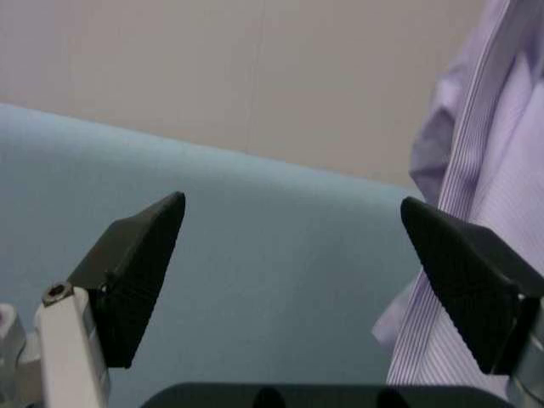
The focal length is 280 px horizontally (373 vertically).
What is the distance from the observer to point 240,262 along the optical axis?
508 millimetres

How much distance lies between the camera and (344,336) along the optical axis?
587 millimetres

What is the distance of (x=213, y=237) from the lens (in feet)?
1.612

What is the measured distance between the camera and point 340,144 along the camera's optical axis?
0.667 metres

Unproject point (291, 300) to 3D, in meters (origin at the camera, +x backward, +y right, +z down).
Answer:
(-0.547, 0.044, 0.141)

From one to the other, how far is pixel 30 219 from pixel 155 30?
322 mm

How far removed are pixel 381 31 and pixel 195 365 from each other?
679mm

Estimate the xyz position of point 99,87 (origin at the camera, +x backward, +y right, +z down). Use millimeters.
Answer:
(-506, -315, -163)

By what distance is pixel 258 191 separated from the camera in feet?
1.637

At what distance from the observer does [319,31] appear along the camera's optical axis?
23.85 inches

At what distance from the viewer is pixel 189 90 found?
553 mm

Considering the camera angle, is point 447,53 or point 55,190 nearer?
point 55,190

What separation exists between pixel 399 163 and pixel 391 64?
18.8cm

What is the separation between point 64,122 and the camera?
421 mm

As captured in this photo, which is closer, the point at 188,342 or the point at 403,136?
the point at 188,342

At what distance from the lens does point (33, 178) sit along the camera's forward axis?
413mm

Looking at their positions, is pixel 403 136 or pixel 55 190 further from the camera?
pixel 403 136

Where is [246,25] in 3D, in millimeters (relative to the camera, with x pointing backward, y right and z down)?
(-563, -46, -276)

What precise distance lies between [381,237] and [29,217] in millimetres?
622

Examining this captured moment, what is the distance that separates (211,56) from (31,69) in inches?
12.11

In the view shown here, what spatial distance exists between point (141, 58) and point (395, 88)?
579mm
